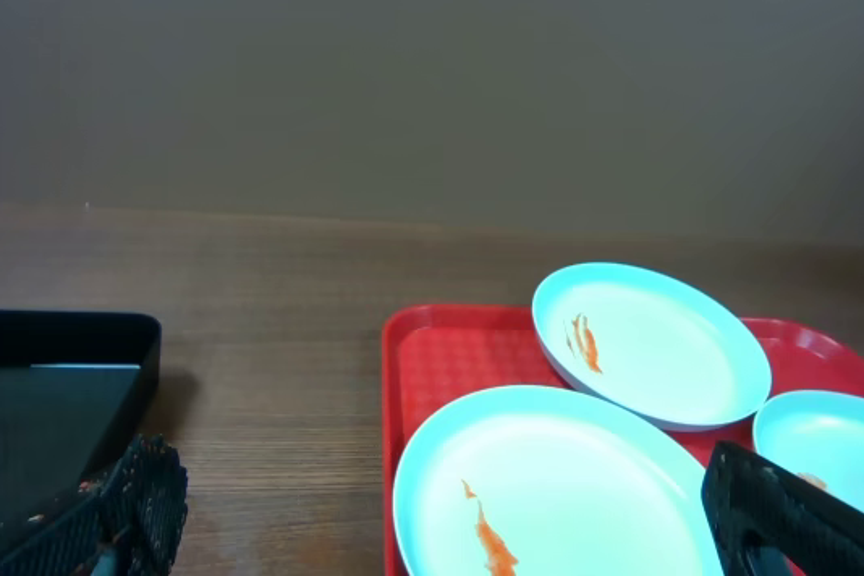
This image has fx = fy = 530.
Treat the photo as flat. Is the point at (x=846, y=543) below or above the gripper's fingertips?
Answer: The point at (x=846, y=543) appears below the gripper's fingertips in the photo.
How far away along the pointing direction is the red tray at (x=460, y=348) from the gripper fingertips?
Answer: Roughly 27.6 centimeters ahead of the tips.
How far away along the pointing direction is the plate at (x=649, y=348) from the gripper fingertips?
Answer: Roughly 29.5 centimeters ahead of the tips.
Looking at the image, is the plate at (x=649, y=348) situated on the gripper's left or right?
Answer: It's right for the plate at (x=649, y=348).
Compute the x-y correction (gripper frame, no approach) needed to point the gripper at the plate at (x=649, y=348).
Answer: To line the gripper up with the plate at (x=649, y=348) in its own frame, it should move 16.8 centimeters to the right and 16.4 centimeters down.
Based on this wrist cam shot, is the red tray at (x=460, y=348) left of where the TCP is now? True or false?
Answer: false
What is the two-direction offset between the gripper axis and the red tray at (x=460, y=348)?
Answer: Shift 1.2 centimeters to the right and 15.2 centimeters down.
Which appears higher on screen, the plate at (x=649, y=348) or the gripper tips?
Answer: In the 2D image, the plate at (x=649, y=348) appears higher than the gripper tips.
